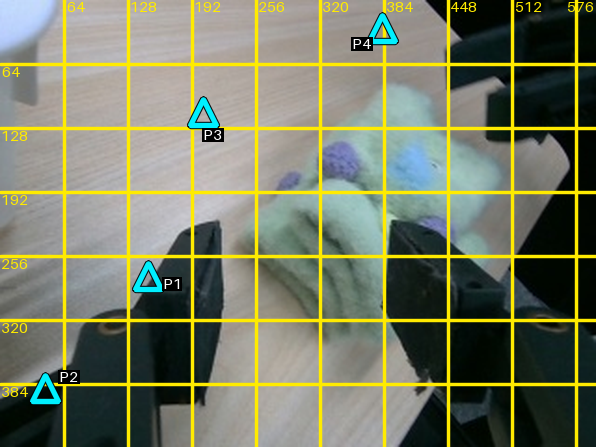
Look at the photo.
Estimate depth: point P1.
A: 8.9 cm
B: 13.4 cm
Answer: B
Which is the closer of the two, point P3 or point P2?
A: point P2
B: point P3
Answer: A
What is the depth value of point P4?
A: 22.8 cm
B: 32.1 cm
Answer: B
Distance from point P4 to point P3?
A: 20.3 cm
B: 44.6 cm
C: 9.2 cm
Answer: A
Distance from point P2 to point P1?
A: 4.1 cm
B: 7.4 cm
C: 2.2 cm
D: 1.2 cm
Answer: B
